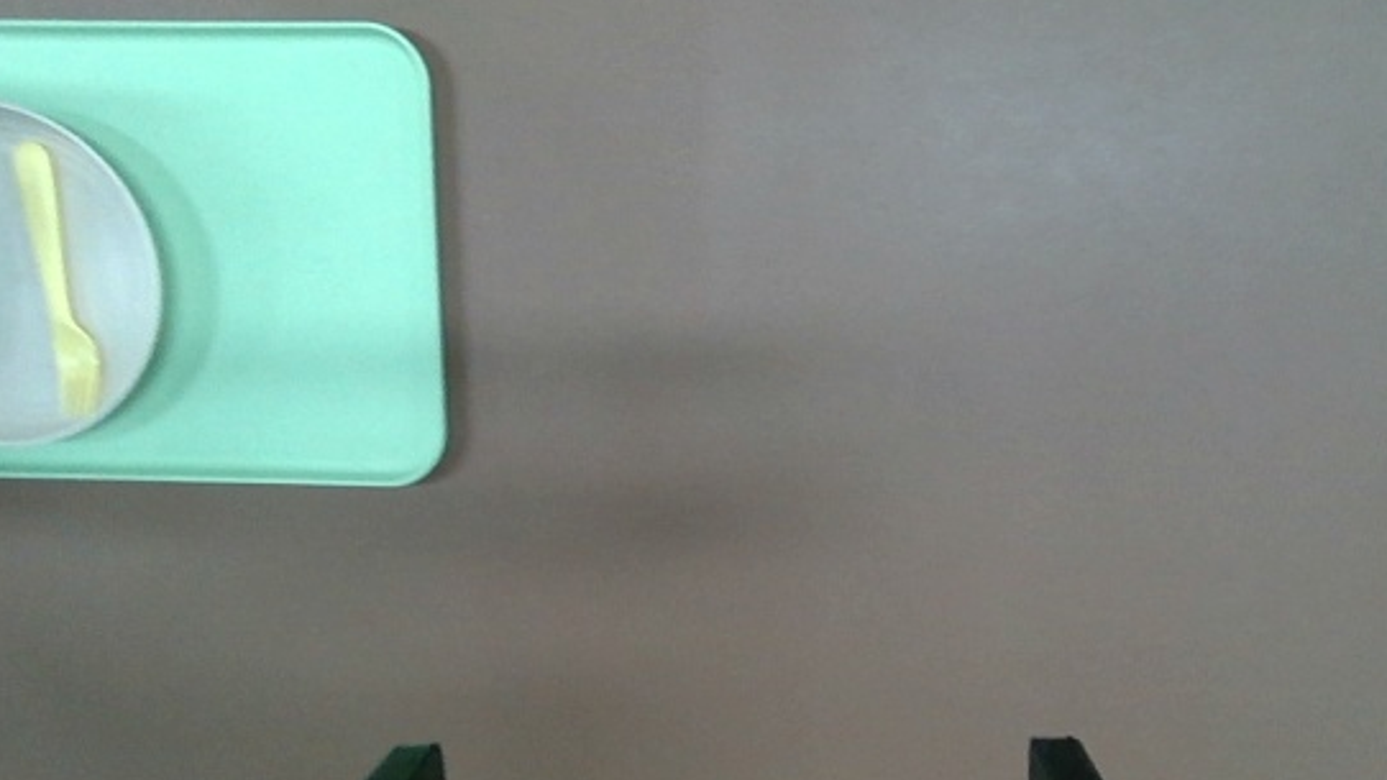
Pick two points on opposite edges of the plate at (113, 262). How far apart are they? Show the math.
True size ≈ 17.7 cm
Edges: (71, 134), (71, 436)
Apparent size = 436 − 134 = 302 px
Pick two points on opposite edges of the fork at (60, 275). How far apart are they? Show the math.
True size ≈ 16.2 cm
Edges: (33, 140), (88, 416)
Apparent size = √((88 − 33)² + (416 − 140)²) = 281 px
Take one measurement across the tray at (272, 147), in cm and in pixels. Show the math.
True size ≈ 26.7 cm
Edges: (212, 24), (212, 479)
Apparent size = 479 − 24 = 455 px
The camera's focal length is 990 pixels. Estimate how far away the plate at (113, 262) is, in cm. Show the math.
Depth = focal length × true size / apparent size = 990 × 17.7 / 302 = 58.0 cm
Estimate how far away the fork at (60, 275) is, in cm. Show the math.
Depth = focal length × true size / apparent size = 990 × 16.2 / 281 = 57.1 cm
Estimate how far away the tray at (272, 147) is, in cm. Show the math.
Depth = focal length × true size / apparent size = 990 × 26.7 / 455 = 58.1 cm
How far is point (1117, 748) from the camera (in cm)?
60.4
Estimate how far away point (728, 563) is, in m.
0.597
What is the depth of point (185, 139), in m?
0.567
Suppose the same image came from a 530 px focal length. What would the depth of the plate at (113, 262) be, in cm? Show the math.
Depth = focal length × true size / apparent size = 530 × 17.7 / 302 = 31.1 cm
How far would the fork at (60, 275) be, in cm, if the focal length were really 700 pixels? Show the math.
Depth = focal length × true size / apparent size = 700 × 16.2 / 281 = 40.4 cm
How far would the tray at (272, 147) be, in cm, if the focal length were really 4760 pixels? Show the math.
Depth = focal length × true size / apparent size = 4760 × 26.7 / 455 = 279.3 cm
